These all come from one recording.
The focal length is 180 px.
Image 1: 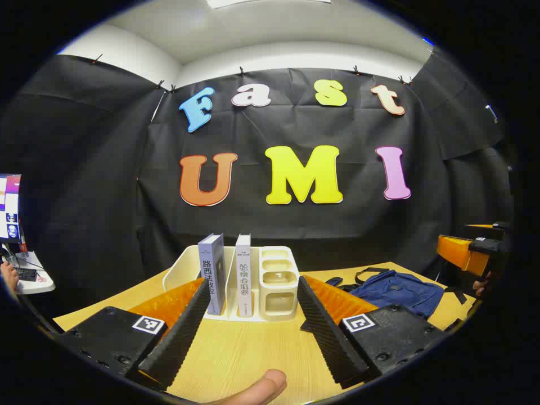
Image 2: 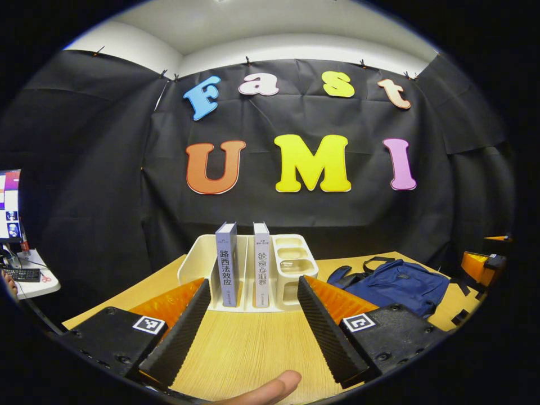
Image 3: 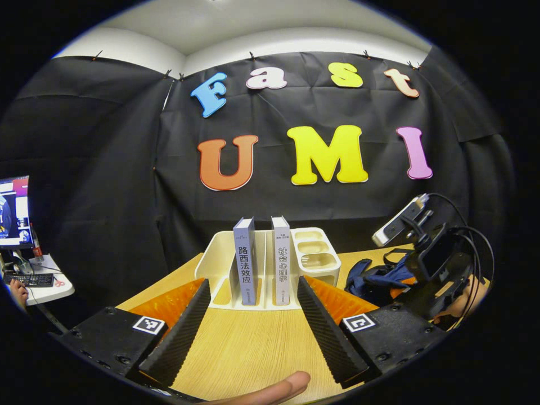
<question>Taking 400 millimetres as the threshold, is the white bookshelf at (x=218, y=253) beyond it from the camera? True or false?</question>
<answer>True.</answer>
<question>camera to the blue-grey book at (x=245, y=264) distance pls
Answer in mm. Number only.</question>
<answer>360</answer>
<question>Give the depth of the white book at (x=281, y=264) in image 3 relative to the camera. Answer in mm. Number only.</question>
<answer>363</answer>
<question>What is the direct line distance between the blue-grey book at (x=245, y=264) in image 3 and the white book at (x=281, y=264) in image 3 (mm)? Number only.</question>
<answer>79</answer>
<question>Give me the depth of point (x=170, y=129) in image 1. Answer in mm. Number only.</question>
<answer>812</answer>
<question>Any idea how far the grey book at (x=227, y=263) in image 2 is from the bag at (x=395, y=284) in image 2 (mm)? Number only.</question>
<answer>425</answer>
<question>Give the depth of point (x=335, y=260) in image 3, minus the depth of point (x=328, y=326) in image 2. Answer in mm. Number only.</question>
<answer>289</answer>
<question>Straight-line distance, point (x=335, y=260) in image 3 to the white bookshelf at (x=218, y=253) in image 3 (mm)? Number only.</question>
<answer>347</answer>
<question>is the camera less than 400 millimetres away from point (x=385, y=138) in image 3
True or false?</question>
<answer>False.</answer>
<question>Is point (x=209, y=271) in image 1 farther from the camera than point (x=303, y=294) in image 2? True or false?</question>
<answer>True.</answer>
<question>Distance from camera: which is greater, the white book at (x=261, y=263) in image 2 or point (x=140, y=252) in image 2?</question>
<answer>point (x=140, y=252) in image 2</answer>
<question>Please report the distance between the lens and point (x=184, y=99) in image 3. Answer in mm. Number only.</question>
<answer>800</answer>
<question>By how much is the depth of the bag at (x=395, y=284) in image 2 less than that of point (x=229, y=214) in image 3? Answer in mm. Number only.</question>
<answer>451</answer>
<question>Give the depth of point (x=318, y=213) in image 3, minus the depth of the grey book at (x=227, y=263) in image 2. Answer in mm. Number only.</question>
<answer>352</answer>
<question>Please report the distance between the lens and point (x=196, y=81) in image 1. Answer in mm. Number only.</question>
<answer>888</answer>
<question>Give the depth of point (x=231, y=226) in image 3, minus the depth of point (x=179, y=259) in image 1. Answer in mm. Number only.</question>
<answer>330</answer>
